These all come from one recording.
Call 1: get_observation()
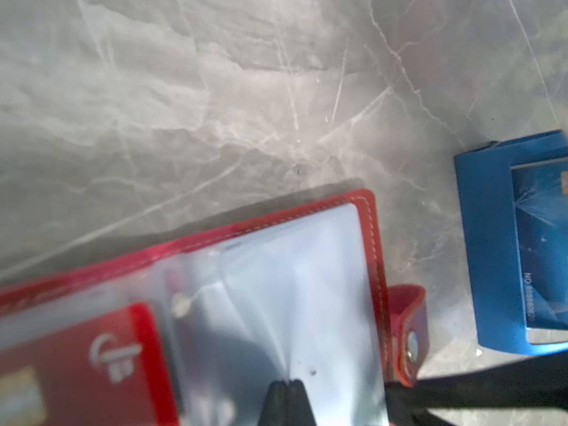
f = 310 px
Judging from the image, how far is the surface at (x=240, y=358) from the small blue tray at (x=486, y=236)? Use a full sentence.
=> distance from the surface at (x=240, y=358) to the small blue tray at (x=486, y=236) is roughly 0.142 metres
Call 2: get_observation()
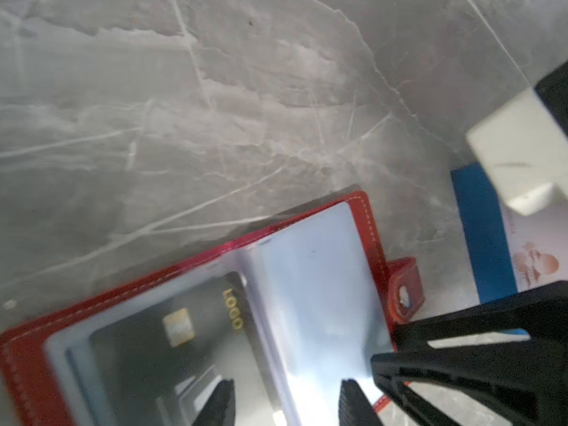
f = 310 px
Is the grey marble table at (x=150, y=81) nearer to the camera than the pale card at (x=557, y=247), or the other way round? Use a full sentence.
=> Comparing the pale card at (x=557, y=247) and the grey marble table at (x=150, y=81), the smaller distance from the camera belongs to the grey marble table.
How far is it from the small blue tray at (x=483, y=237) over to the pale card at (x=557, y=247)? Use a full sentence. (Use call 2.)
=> The vector from the small blue tray at (x=483, y=237) to the pale card at (x=557, y=247) has a length of 0.041 metres.
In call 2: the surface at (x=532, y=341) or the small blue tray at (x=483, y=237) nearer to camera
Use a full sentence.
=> Checking the surface at (x=532, y=341) against the small blue tray at (x=483, y=237), the one with less depth is the surface at (x=532, y=341).
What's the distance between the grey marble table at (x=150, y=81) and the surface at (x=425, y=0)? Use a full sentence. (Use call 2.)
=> From the grey marble table at (x=150, y=81) to the surface at (x=425, y=0) it is 0.189 metres.
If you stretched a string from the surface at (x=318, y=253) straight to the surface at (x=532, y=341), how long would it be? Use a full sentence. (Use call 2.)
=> The distance from the surface at (x=318, y=253) to the surface at (x=532, y=341) is 0.085 metres.
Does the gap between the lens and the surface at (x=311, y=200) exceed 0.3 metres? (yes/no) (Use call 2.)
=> No
